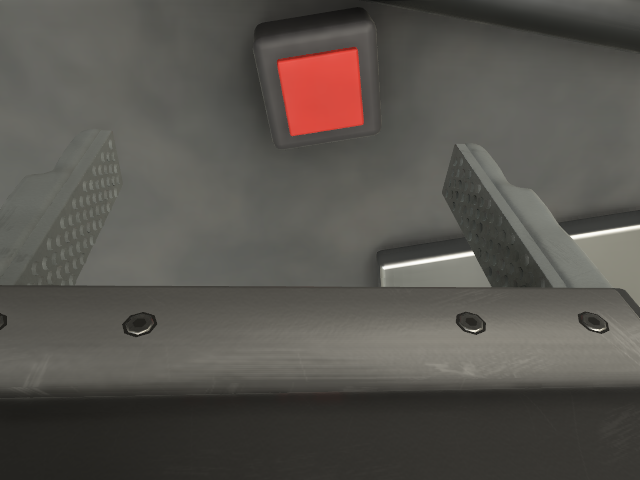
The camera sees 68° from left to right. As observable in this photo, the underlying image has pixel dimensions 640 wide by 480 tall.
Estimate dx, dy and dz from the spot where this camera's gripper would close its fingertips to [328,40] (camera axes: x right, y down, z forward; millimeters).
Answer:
(13, -45, 7)

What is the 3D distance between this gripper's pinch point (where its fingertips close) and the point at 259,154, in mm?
65

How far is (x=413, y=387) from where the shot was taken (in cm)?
6.7

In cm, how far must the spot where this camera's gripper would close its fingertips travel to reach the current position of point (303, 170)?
6.8

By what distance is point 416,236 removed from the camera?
25.9 centimetres

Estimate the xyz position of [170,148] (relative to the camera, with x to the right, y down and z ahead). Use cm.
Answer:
(-6.8, -4.2, 21.7)

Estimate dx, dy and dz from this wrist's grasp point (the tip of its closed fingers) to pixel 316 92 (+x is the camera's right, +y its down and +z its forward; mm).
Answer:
(9, -29, 15)

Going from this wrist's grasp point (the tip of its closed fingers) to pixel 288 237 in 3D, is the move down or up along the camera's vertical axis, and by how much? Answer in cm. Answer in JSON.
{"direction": "down", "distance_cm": 2.5}

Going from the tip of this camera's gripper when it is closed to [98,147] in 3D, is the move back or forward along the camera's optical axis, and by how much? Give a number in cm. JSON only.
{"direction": "back", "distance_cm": 2.2}

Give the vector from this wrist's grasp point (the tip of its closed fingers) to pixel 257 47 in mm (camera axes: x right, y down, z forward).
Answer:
(-12, -42, 8)

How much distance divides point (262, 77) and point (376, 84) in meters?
0.043

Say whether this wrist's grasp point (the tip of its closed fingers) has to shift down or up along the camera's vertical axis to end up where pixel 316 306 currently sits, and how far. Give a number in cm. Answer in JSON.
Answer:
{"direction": "down", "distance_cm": 3.6}

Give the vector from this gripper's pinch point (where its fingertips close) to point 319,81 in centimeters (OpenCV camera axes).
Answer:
(1.0, -3.2, 1.3)

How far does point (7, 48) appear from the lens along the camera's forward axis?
186 millimetres

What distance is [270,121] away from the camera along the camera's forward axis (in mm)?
187

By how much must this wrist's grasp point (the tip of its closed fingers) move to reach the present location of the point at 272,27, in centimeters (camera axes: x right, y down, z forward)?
(-0.7, -5.3, 1.5)

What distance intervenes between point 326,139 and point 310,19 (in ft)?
0.146

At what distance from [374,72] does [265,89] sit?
4.1 cm

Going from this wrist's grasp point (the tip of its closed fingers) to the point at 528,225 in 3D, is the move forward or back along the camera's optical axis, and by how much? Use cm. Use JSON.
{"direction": "back", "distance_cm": 3.9}

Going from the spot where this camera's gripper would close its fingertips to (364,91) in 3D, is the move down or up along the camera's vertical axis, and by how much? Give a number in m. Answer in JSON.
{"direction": "up", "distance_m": 0.030}
